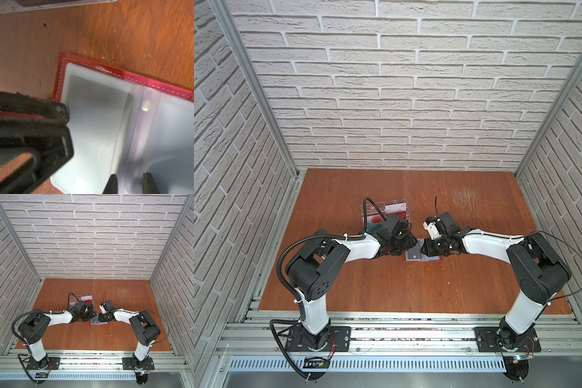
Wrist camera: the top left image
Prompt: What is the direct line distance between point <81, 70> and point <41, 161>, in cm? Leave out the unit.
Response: 6.6

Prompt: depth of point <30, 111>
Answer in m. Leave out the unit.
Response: 0.110

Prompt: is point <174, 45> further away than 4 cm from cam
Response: yes

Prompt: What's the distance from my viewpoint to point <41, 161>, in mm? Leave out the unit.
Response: 70

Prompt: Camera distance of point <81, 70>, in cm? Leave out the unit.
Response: 11.8

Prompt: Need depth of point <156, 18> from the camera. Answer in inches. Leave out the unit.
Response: 3.3

